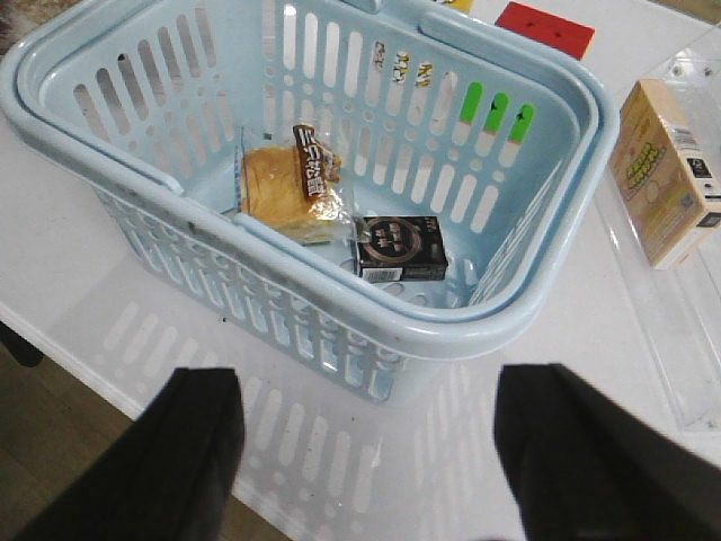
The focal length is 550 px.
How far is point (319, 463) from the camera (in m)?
0.377
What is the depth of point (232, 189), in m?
0.498
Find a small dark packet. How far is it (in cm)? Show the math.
Location: (401, 248)
Opposite edges: (356, 249), (443, 249)
Size in the image = 443 - 356 = 87 px
True size ≈ 7.0 cm
Depth = focal length · true size / size in the image = 550 · 7.0 / 87 = 44.3 cm
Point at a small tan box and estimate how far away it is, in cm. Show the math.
Location: (667, 183)
Opposite edges: (619, 191), (701, 152)
Size in the image = √((701 - 619)² + (191 - 152)²) = 91 px
True size ≈ 8.1 cm
Depth = focal length · true size / size in the image = 550 · 8.1 / 91 = 49.0 cm
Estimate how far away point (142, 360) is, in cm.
40.8
